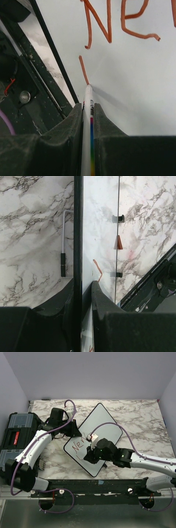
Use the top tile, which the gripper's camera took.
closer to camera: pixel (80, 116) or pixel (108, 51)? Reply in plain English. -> Of pixel (80, 116) and pixel (108, 51), the shallower in depth is pixel (80, 116).
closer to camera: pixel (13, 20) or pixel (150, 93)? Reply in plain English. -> Of pixel (13, 20) and pixel (150, 93), the shallower in depth is pixel (150, 93).
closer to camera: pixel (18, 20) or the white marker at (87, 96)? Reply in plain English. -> Of pixel (18, 20) and the white marker at (87, 96), the shallower in depth is the white marker at (87, 96).
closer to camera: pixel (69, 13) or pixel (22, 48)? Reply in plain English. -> Of pixel (69, 13) and pixel (22, 48), the shallower in depth is pixel (69, 13).
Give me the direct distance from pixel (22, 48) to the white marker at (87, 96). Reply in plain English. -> The distance from pixel (22, 48) to the white marker at (87, 96) is 0.324 meters.
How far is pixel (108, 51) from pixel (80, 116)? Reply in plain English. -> The 3D distance between pixel (108, 51) and pixel (80, 116) comes to 0.074 meters.
